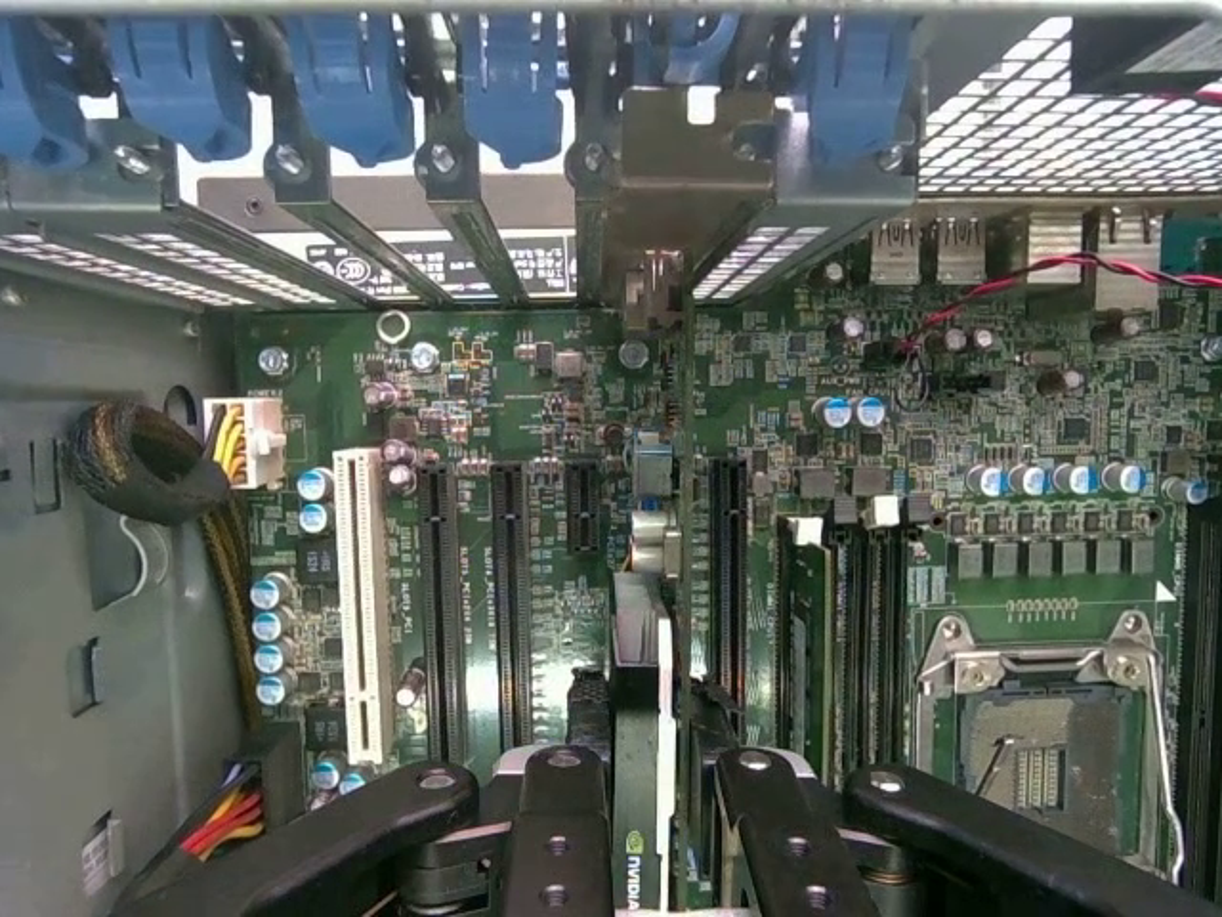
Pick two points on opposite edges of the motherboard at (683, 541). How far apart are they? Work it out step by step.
True size ≈ 27.5 cm
Opposite edges: (251, 507), (1184, 581)
Size in pixels = √((1184 - 251)² + (581 - 507)²) = 936 px
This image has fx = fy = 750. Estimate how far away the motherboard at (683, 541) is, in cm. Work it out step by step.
Distance from the camera = focal length × true size / size in pixels = 750 × 27.5 / 936 = 22.0 cm
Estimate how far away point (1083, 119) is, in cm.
12.8
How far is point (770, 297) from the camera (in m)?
0.21
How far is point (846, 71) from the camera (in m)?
0.09
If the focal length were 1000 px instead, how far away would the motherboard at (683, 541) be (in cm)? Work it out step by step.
Distance from the camera = focal length × true size / size in pixels = 1000 × 27.5 / 936 = 29.4 cm
